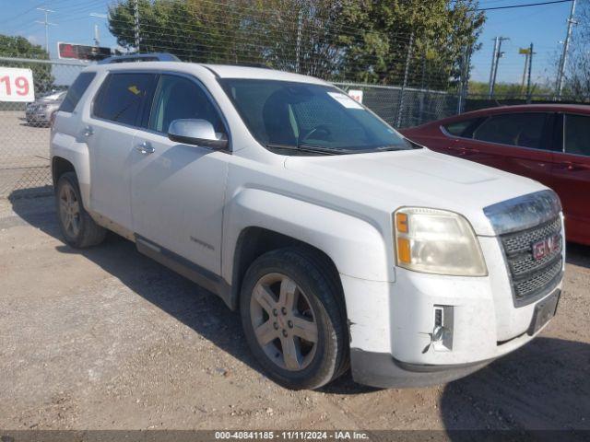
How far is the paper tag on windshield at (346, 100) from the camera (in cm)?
434.4
